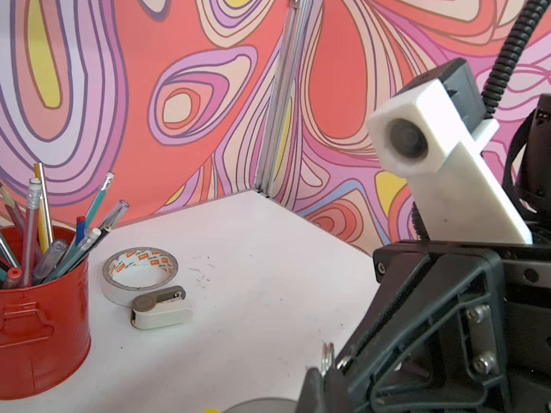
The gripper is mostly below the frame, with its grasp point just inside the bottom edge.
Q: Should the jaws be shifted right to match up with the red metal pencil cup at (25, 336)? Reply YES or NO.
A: NO
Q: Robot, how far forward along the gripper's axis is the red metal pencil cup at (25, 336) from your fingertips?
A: That'd be 13.6 cm.
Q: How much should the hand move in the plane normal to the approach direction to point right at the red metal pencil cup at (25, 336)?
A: You'd move 24.4 cm to the left and 12.3 cm down.
